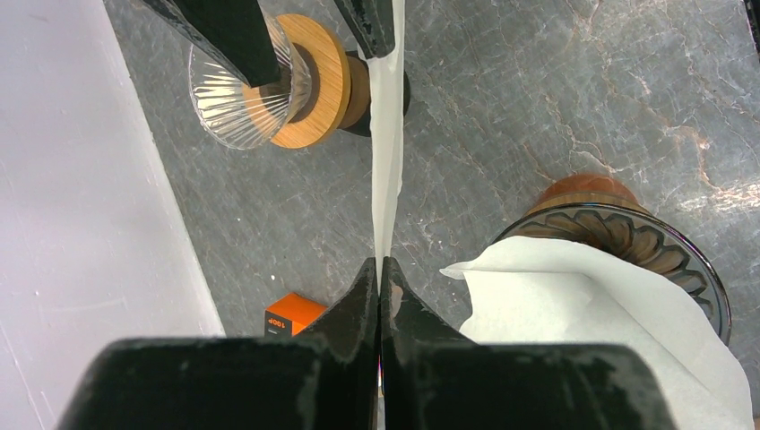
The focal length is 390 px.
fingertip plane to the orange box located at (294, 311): 14.3 cm
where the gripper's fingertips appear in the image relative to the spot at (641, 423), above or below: above
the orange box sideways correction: left: 11.5 cm
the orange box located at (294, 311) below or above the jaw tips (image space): below
